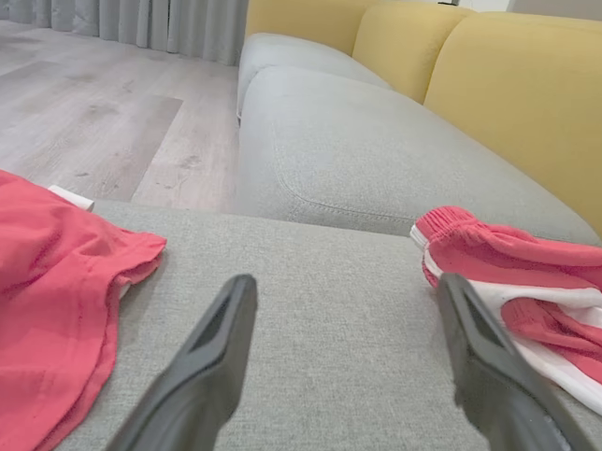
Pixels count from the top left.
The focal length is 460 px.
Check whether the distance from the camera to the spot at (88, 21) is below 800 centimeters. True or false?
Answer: True.
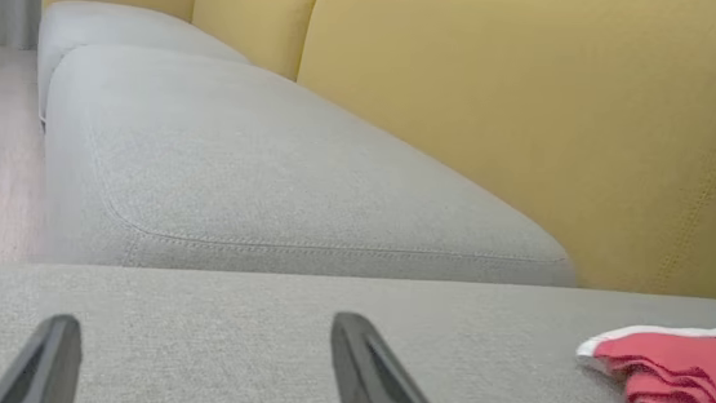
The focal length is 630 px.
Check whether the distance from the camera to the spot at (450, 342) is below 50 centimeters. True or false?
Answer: True.
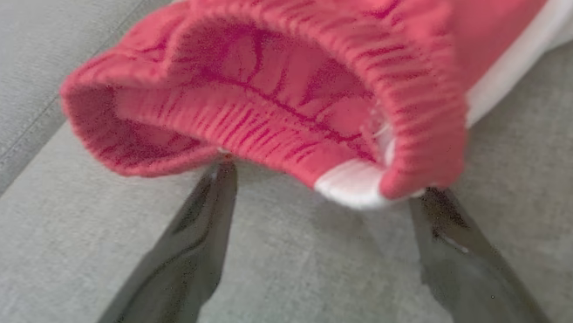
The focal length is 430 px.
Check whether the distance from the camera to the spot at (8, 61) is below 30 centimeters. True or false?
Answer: False.
